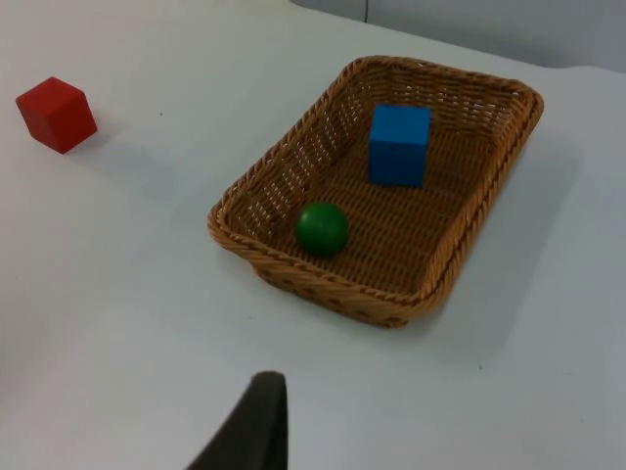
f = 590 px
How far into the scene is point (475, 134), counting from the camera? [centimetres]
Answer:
Depth: 58.9 centimetres.
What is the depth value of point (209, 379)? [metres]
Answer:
That's 0.436 metres.
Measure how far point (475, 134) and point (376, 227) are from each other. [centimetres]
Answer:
Somewhere around 15.9 centimetres.
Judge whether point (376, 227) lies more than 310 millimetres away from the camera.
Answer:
Yes
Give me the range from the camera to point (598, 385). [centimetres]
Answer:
42.9 centimetres from the camera.
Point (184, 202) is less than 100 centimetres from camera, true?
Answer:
Yes
